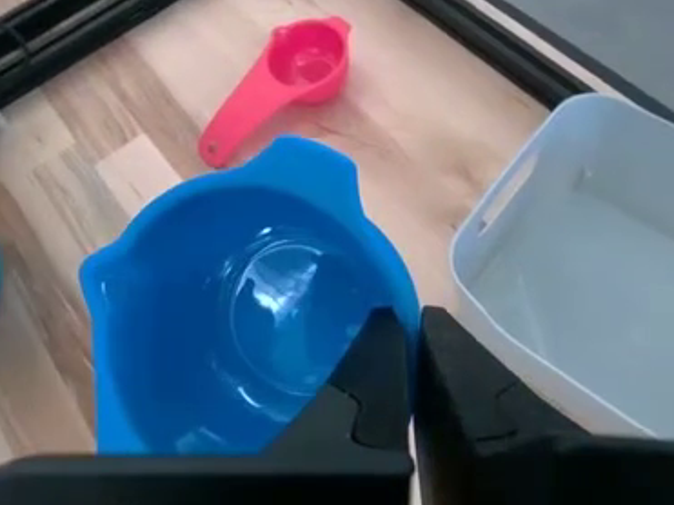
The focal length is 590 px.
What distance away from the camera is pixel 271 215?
122mm

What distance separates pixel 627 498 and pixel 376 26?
0.47m

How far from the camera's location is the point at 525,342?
0.34 metres

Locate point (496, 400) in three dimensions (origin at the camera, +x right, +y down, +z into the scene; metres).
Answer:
(0.019, 0.018, 0.070)

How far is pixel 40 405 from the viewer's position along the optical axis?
35.2 cm

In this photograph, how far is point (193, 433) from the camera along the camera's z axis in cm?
12.0

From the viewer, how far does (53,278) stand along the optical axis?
1.284ft

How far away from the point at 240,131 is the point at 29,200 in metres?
0.16

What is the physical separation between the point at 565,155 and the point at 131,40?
1.182ft

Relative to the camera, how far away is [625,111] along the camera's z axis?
306 millimetres

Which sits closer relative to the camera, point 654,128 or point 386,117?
point 654,128

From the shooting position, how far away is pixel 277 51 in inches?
16.69

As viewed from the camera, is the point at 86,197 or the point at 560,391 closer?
the point at 560,391

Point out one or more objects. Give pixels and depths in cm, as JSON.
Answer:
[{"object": "blue measuring cup", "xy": [242, 315], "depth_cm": 13.1}]

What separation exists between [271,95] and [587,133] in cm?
20.7

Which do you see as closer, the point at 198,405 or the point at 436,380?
the point at 436,380

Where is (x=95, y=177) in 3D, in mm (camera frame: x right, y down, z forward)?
(-176, -55, 426)

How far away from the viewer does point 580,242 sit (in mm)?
358
